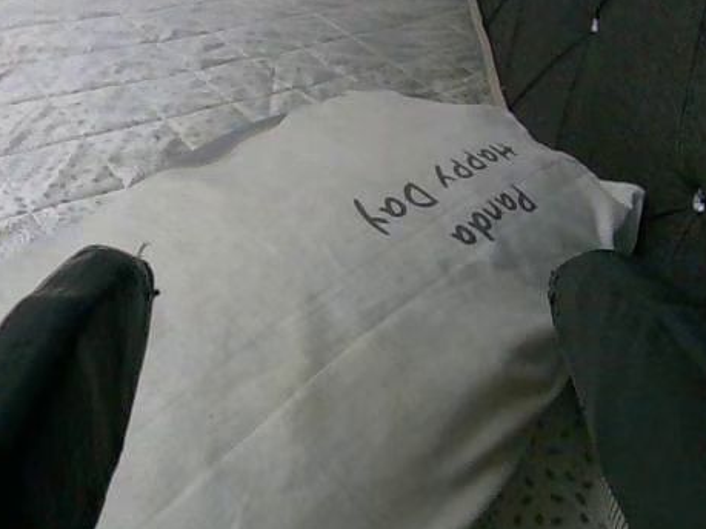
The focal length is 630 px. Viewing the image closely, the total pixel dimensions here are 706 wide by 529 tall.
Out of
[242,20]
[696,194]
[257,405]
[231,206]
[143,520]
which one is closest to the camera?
[143,520]

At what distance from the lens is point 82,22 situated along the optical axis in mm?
826

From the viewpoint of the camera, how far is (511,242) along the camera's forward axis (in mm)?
395

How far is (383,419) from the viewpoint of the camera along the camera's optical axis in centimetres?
29.6

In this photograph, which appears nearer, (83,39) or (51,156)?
(51,156)

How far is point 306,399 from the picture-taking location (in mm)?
290

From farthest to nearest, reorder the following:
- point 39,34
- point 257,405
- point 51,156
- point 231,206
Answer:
1. point 39,34
2. point 51,156
3. point 231,206
4. point 257,405

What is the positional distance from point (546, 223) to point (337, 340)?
0.606 ft

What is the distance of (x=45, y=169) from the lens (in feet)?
1.968

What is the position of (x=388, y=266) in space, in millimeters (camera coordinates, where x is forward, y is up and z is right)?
(349, -1, 19)

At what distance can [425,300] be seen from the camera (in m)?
0.341

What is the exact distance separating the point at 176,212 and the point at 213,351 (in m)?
0.109

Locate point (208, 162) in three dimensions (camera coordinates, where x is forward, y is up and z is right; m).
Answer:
(0.440, 0.073, -0.104)

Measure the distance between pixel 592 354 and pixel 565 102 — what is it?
2.007 feet

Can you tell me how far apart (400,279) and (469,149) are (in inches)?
5.66

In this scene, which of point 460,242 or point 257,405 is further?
point 460,242

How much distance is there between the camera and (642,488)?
83 millimetres

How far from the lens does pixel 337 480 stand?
275 millimetres

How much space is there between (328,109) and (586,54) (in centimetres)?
27.4

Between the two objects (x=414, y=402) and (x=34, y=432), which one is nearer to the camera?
(x=34, y=432)

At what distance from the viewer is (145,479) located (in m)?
0.252

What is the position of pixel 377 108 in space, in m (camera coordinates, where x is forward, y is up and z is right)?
(0.509, 0.127, 0.020)

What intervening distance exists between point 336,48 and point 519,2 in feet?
0.841
